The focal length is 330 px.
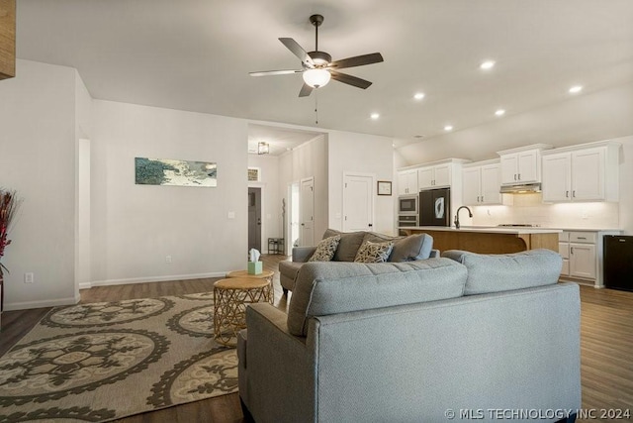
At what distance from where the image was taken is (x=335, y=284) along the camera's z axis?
119 cm

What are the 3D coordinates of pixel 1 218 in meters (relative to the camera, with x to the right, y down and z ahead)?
(-3.34, 0.07, 3.49)

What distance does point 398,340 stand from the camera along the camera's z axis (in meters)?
1.22

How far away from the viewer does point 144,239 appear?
17.9ft

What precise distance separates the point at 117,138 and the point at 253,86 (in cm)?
248

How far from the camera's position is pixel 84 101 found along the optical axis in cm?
468

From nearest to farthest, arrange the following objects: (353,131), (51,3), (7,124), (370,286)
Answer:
(370,286) < (51,3) < (7,124) < (353,131)

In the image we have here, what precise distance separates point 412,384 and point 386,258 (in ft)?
6.13

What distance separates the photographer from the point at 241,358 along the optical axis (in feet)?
5.86

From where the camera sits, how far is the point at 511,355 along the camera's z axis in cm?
149

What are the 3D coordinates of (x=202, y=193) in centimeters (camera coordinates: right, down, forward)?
(-204, -32, 588)

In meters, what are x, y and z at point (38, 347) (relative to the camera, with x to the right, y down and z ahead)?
(-2.35, 1.14, 2.77)

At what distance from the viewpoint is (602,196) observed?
5230mm

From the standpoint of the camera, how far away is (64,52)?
148 inches

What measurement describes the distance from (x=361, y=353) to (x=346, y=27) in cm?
311

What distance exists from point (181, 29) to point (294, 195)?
6055mm

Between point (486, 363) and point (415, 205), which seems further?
point (415, 205)

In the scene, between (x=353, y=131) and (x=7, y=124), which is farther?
(x=353, y=131)

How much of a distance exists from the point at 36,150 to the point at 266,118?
11.5ft

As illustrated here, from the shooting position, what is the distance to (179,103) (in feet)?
17.7

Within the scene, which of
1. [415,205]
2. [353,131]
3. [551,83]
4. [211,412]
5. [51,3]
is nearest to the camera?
[211,412]

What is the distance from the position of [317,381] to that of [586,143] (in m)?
6.87

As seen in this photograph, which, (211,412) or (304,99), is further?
(304,99)
